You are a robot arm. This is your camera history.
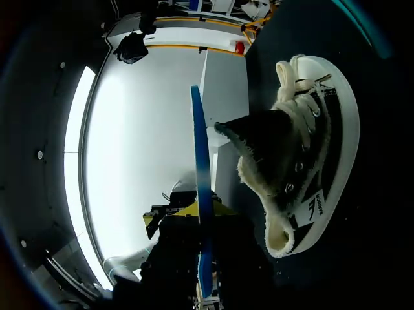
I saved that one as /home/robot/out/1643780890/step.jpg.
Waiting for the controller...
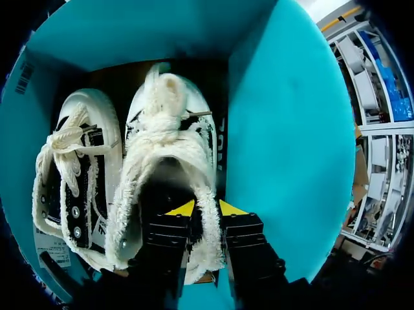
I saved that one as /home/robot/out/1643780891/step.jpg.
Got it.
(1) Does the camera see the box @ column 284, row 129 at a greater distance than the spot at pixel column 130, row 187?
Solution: No
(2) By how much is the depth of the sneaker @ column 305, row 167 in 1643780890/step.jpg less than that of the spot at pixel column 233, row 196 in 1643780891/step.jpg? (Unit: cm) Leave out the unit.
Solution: 4.4
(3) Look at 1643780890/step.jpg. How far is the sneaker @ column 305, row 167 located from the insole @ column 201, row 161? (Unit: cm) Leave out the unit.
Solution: 8.2
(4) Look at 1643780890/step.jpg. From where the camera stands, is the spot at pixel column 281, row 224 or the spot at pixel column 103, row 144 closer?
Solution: spot at pixel column 281, row 224
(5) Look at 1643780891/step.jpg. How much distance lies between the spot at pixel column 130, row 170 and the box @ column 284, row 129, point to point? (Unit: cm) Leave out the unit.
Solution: 11.8
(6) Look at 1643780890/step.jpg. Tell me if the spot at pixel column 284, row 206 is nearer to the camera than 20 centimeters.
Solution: Yes
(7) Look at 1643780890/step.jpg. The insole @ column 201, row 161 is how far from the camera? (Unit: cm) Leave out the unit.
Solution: 8.5
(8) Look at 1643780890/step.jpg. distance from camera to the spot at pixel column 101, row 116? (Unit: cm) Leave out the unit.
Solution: 146.3
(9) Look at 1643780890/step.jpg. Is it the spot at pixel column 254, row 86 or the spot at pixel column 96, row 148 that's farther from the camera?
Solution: spot at pixel column 96, row 148
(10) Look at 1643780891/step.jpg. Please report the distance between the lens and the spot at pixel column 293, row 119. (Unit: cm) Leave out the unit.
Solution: 6.8
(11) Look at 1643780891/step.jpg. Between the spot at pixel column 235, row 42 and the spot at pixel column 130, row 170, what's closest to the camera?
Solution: spot at pixel column 130, row 170
